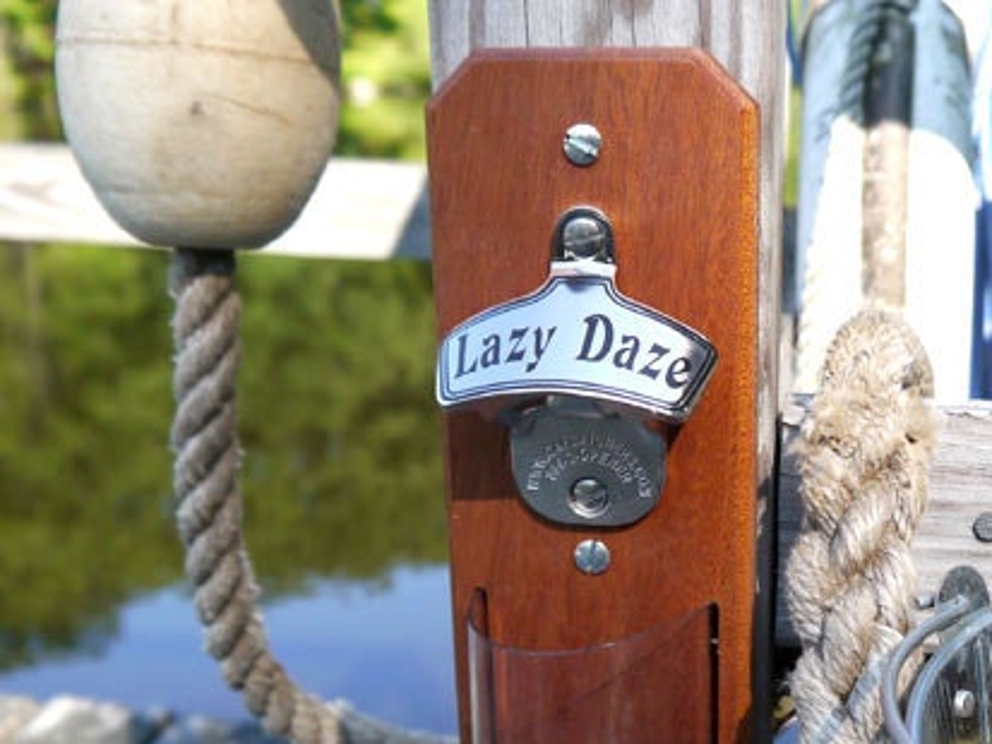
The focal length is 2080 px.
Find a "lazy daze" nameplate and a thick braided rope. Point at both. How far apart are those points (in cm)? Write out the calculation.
"lazy daze" nameplate: at (577, 349), depth ≈ 53.9 cm
Thick braided rope: at (229, 548), depth ≈ 75.8 cm
Gap in the image plane ≈ 14.8 cm
Depth gap = 75.8 - 53.9 = 21.9 cm
Straight-line distance = √(gap in the image plane² + depth gap²) = √(14.8² + 21.9²) = 26.4 cm
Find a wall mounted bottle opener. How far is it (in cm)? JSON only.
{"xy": [608, 462], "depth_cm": 56.5}
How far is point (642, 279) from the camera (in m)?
0.554
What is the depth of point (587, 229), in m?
0.549
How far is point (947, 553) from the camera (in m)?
0.617
